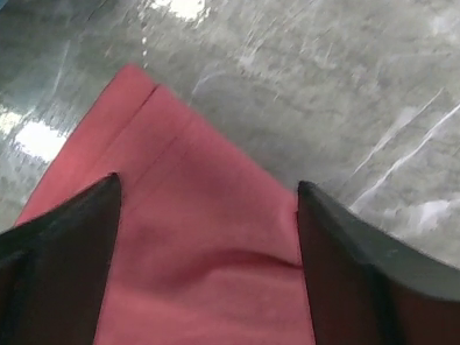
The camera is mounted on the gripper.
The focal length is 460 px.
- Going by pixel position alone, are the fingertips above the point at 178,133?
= no
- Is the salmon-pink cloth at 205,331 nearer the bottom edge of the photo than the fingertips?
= yes
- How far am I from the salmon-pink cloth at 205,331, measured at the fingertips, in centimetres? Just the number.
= 6.9
